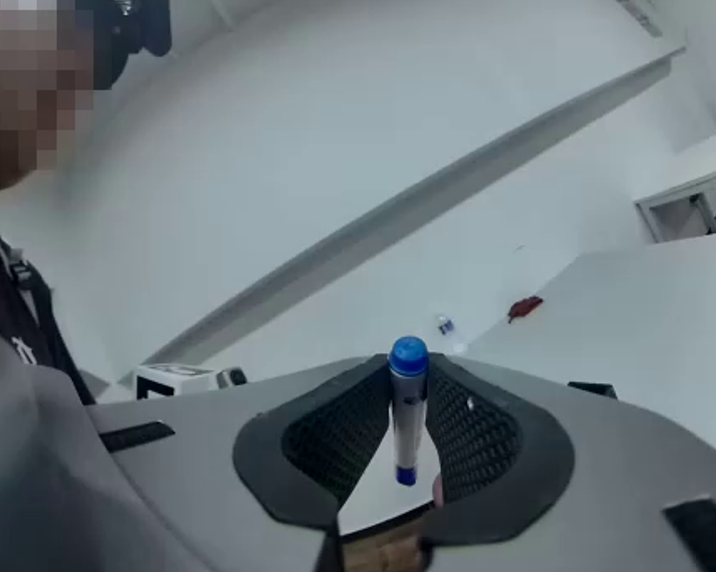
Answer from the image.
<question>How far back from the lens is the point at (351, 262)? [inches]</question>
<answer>around 40.7 in</answer>
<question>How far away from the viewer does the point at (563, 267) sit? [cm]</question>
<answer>around 96.2 cm</answer>
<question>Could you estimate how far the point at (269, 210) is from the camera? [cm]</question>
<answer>around 89.6 cm</answer>
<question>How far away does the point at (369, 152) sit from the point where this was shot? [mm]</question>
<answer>around 853 mm</answer>
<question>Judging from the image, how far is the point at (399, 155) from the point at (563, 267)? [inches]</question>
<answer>around 36.7 in</answer>
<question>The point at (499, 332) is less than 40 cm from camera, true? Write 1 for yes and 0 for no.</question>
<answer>0</answer>
